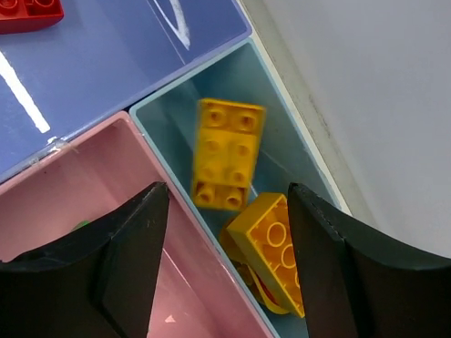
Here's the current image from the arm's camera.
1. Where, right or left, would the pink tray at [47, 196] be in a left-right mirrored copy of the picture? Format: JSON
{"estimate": "right"}
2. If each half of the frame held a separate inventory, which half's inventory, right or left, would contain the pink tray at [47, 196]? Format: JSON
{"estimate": "left"}
